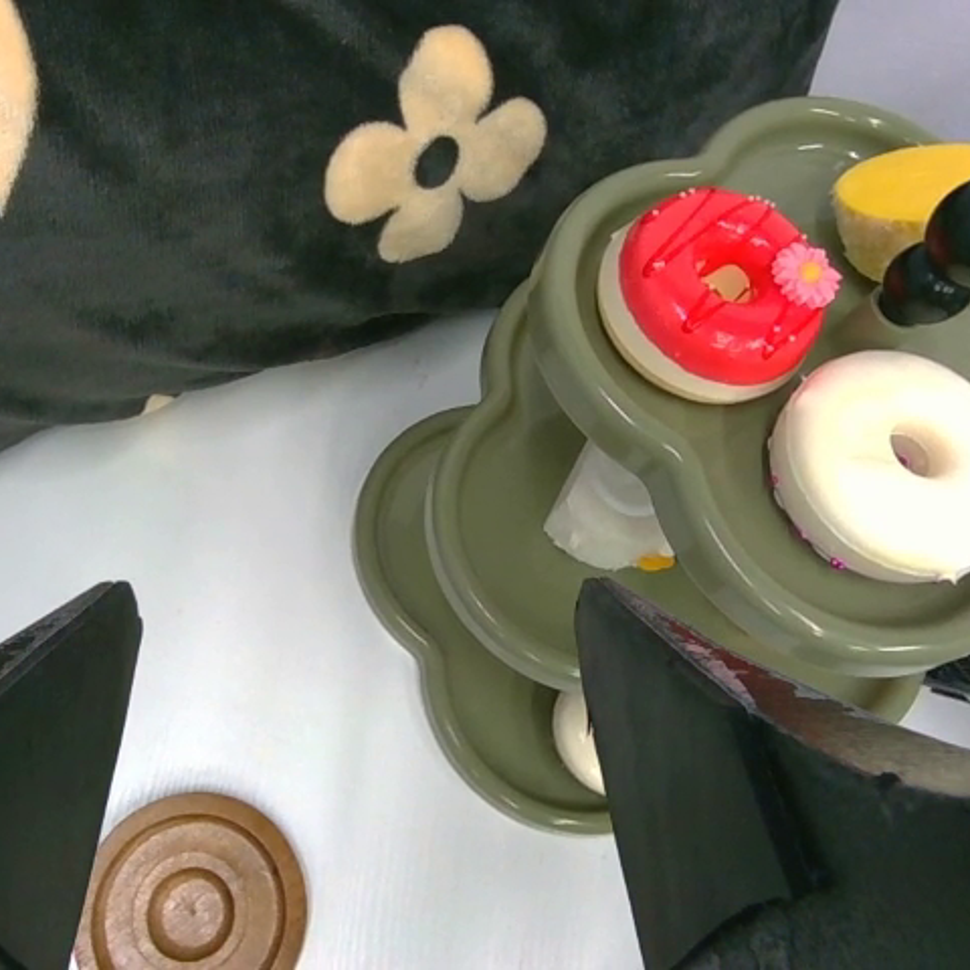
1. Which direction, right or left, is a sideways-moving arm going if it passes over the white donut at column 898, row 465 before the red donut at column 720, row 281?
left
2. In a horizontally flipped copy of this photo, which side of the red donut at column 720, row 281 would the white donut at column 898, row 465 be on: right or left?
left
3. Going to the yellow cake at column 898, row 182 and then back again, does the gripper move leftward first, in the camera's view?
no
